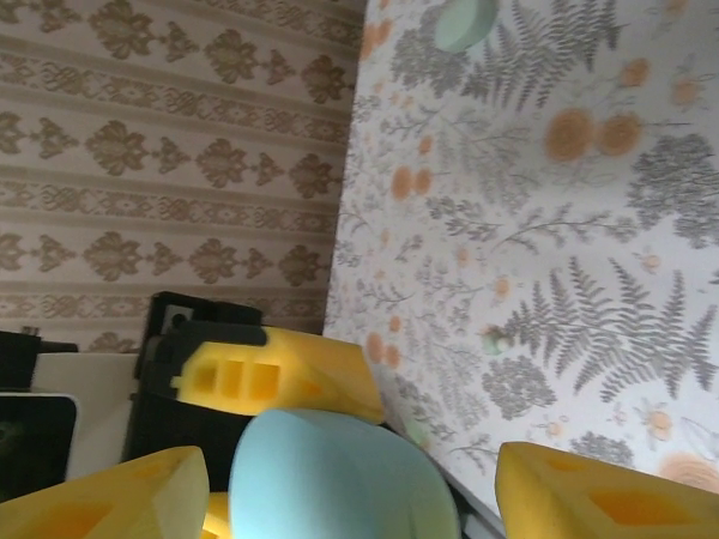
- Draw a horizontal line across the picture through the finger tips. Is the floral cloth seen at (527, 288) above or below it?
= above
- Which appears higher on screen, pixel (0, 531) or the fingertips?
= the fingertips
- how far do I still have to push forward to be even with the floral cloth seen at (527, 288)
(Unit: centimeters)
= 27.5
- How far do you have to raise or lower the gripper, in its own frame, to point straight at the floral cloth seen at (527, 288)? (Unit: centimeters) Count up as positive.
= -9.0
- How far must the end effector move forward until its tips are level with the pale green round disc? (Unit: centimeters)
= 40.5
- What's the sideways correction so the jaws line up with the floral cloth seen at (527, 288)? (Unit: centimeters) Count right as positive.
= 14.9
